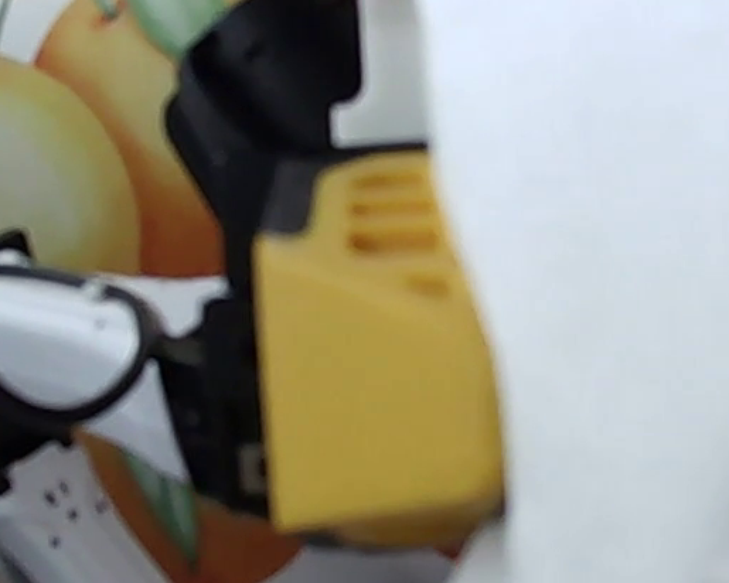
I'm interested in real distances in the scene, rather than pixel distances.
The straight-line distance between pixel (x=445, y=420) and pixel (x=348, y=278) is 1.8 cm.
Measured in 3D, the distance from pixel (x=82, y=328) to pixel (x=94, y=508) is 16.0 cm.
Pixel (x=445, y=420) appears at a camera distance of 8.7 cm.
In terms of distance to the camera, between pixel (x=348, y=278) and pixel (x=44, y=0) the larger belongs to pixel (x=44, y=0).
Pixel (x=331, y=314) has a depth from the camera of 9.7 cm.
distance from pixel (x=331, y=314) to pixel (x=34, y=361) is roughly 29.2 cm
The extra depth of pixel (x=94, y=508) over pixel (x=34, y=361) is 10.7 cm.
